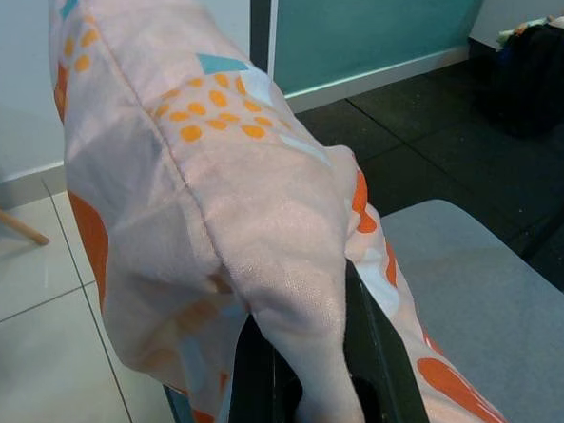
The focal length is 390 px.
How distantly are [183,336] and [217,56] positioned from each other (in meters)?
0.113

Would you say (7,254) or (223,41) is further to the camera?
(7,254)

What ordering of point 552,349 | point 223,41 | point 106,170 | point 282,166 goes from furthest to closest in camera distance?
1. point 552,349
2. point 223,41
3. point 106,170
4. point 282,166

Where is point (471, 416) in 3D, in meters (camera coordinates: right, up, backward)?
(0.050, -0.054, -0.102)

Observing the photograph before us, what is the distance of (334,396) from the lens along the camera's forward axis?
61 millimetres

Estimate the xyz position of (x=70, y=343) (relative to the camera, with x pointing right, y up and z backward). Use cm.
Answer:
(-48.6, -30.4, -87.1)

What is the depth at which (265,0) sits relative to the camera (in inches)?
42.87

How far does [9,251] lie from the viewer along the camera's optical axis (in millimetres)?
1026

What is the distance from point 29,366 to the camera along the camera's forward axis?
83.5cm

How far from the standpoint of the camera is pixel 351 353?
6.4 cm

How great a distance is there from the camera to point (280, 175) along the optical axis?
0.276 ft

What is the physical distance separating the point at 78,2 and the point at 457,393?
0.229 m

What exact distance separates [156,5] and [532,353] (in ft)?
1.839

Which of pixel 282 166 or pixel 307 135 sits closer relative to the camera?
pixel 282 166

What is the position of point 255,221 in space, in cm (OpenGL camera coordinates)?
(-0.5, -0.2, -7.2)

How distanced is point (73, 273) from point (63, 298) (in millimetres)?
73

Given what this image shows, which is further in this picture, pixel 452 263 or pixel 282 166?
pixel 452 263

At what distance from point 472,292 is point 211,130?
0.545m

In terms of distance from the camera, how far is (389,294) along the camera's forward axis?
135 millimetres

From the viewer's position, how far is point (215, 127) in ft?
0.350

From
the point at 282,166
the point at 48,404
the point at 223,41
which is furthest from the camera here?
the point at 48,404

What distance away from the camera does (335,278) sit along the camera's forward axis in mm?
68

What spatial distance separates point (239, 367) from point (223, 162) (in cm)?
4.5
